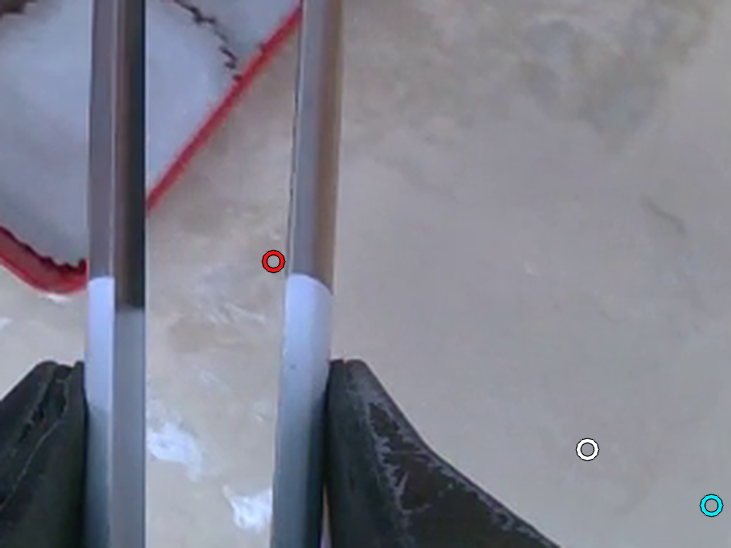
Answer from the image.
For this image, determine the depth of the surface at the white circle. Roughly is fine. 38 cm
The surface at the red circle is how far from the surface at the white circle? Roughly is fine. 12 cm
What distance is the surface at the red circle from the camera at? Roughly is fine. 35 cm
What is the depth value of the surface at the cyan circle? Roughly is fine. 39 cm
